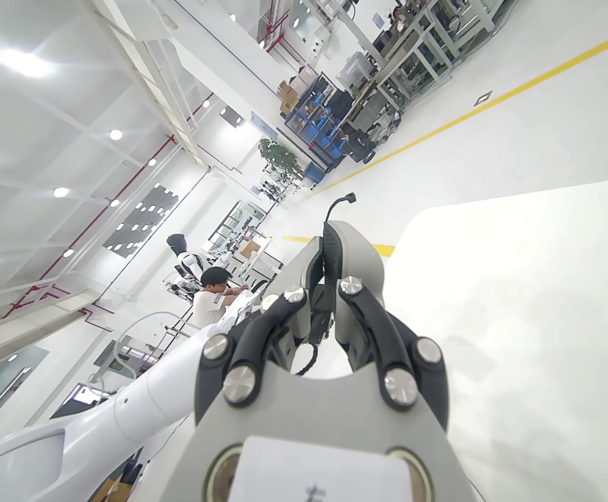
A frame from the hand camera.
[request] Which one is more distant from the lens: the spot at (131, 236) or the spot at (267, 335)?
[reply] The spot at (131, 236).
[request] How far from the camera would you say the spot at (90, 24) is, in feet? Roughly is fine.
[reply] 11 feet.
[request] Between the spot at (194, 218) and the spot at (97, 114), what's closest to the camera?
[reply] The spot at (97, 114).
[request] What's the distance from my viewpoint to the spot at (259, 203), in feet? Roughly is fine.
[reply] 22 feet.
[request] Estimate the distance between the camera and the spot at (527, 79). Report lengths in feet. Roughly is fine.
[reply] 5 feet.
